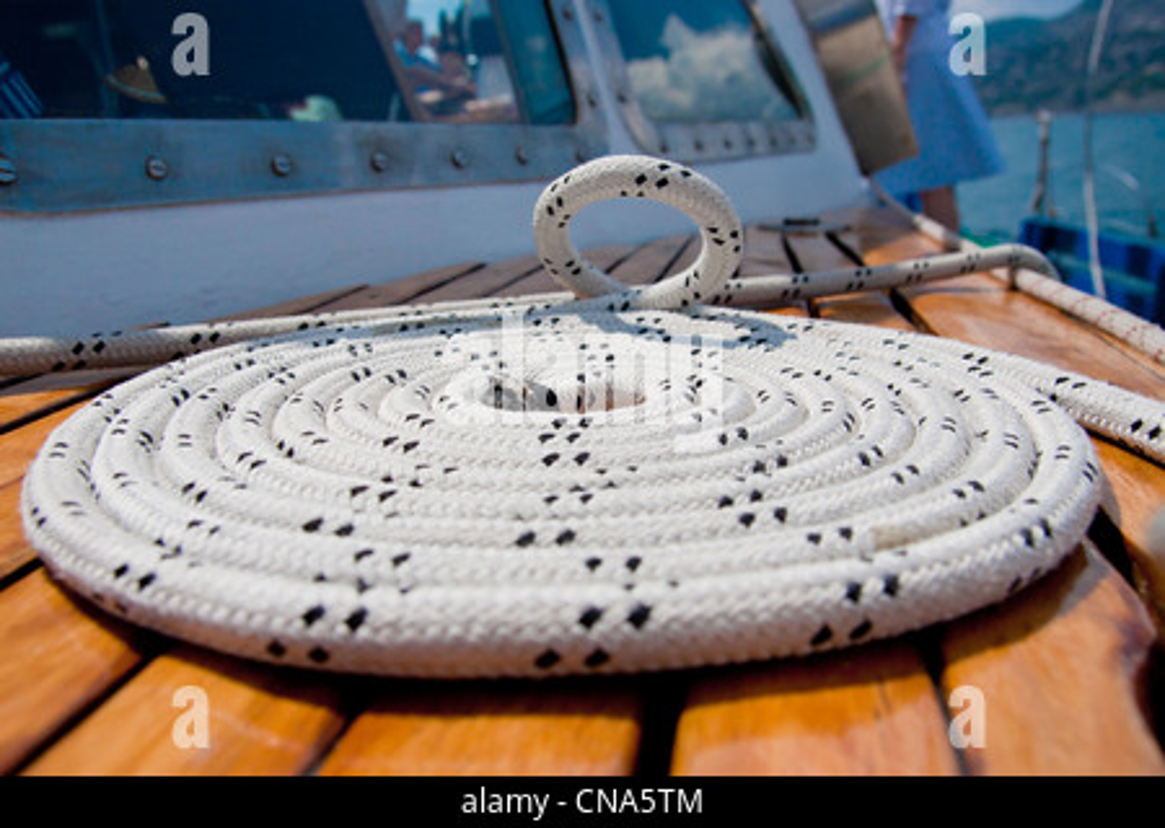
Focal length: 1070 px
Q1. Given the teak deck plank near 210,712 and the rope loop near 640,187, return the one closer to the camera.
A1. teak deck plank

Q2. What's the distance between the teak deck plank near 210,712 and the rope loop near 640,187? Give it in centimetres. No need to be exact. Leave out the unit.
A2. 25

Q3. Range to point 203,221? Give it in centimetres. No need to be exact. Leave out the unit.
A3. 53

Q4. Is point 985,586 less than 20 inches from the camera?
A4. Yep.

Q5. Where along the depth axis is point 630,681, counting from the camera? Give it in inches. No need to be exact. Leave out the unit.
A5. 9

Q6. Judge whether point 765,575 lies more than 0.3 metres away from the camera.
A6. Nope.

